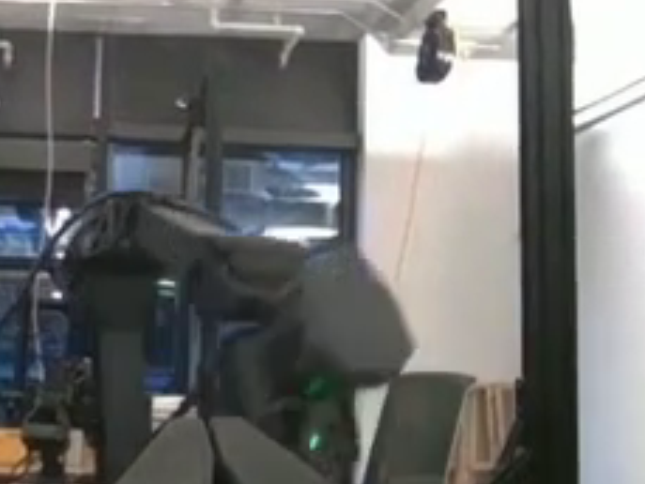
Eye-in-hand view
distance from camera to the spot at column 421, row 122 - 4.89 m.
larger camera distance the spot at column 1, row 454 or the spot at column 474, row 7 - The spot at column 474, row 7.
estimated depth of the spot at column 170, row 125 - 4.79 m.
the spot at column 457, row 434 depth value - 2.25 m.
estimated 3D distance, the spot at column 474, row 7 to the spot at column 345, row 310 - 4.37 m.
